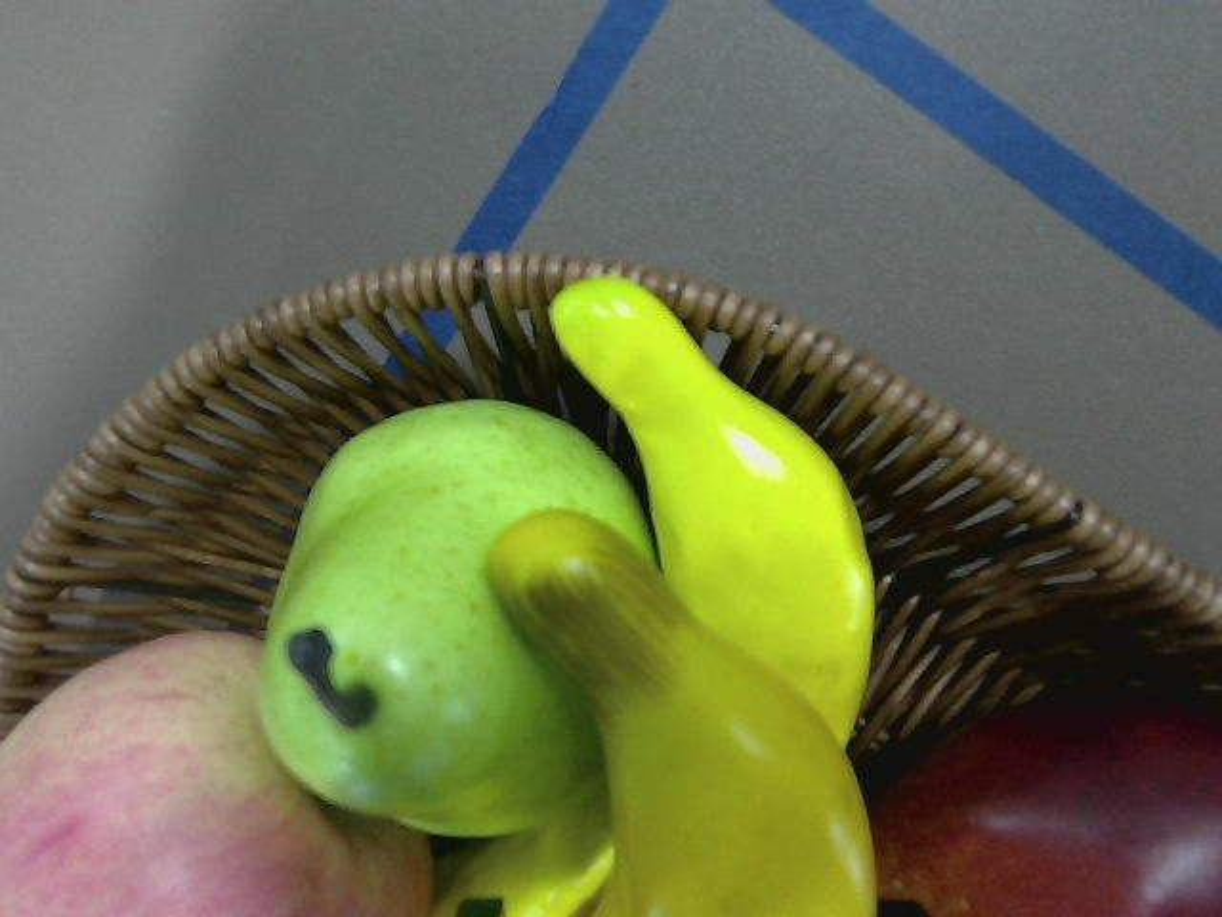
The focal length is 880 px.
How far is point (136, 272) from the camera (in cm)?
19.7
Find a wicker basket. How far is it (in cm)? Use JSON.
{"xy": [1020, 593], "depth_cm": 16.3}
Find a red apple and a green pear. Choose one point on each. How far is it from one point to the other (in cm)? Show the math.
Red apple: at (149, 803), depth ≈ 13.4 cm
Green pear: at (409, 705), depth ≈ 10.9 cm
Difference in the image plane ≈ 5.0 cm
Depth difference = 13.4 - 10.9 = 2.5 cm
Distance = sqrt(difference in the image plane^2 + depth difference^2) = sqrt(5.0^2 + 2.5^2) = 5.6 cm
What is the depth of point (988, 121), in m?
0.168
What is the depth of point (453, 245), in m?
0.187
